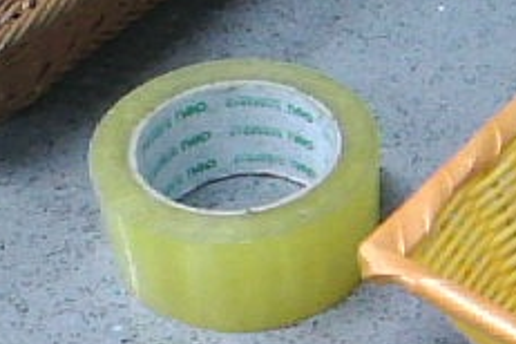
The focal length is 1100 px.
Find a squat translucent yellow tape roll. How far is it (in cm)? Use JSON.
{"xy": [235, 170], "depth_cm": 48.2}
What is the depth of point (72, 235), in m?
0.46
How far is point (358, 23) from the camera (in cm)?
55.9
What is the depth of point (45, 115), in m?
0.51
